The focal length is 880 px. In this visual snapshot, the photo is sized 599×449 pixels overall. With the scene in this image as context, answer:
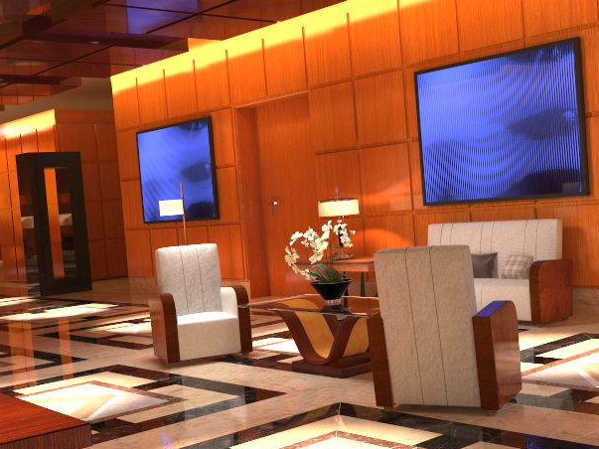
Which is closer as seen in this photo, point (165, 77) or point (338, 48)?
point (338, 48)

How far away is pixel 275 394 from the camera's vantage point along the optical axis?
5842mm

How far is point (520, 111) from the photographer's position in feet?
27.9

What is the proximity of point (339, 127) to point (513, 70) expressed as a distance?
2.58 m

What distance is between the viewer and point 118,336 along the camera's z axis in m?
9.40

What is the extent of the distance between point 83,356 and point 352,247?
3624mm

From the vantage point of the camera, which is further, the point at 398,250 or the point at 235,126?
the point at 235,126

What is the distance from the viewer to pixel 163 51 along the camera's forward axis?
11049 millimetres

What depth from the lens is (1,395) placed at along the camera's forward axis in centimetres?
377

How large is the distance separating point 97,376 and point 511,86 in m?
4.74

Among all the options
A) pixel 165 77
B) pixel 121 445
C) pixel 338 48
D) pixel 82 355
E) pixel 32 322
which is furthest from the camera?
pixel 165 77

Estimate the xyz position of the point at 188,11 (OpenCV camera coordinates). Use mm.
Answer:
(-1123, -2153, 8983)

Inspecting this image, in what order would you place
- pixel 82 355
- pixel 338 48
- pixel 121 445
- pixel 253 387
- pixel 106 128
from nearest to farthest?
1. pixel 121 445
2. pixel 253 387
3. pixel 82 355
4. pixel 338 48
5. pixel 106 128

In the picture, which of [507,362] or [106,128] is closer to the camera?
[507,362]

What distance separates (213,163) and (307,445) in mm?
8265

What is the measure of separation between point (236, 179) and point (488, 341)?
25.5ft

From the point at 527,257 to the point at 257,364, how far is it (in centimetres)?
284

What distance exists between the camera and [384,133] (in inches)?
393

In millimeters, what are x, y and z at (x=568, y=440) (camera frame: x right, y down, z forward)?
(1316, 1056, 4247)

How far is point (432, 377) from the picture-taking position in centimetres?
493

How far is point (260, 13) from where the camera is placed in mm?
9309

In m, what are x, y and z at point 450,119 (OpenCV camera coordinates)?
(1.58, -1.09, 9.18)

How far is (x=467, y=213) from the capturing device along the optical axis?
9.16 m
